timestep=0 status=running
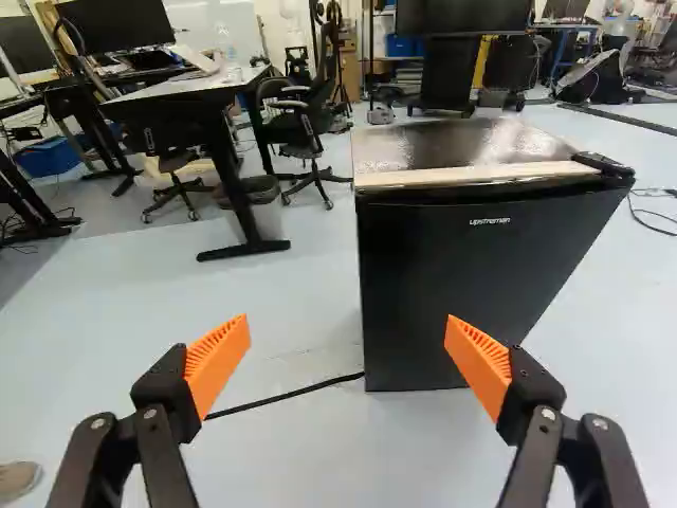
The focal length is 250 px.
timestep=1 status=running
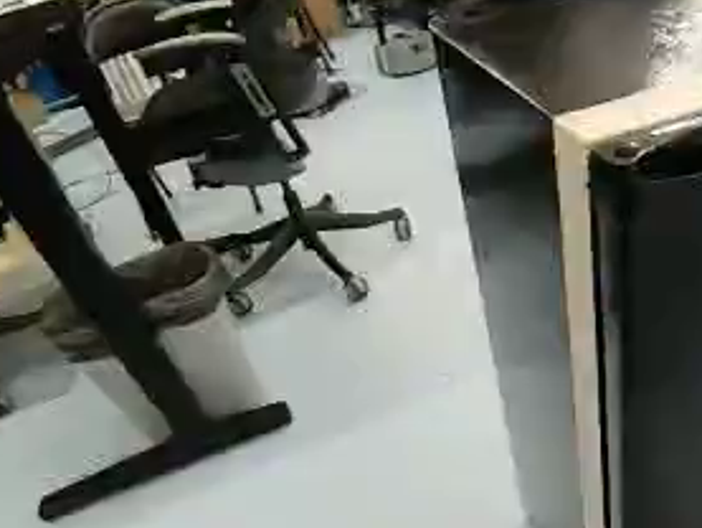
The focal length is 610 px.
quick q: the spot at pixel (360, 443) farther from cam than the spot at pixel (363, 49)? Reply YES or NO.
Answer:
NO
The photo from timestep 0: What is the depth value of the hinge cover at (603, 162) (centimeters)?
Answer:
~42.3 cm
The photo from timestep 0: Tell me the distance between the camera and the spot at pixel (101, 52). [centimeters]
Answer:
~130.8 cm
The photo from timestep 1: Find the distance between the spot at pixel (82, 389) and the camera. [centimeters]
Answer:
~171.5 cm
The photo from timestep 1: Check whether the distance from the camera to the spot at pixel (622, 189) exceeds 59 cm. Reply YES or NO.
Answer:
NO
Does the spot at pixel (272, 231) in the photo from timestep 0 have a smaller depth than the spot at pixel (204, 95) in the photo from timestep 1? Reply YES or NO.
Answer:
YES
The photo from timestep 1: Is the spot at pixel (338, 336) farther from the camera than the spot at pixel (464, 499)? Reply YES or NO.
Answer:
YES
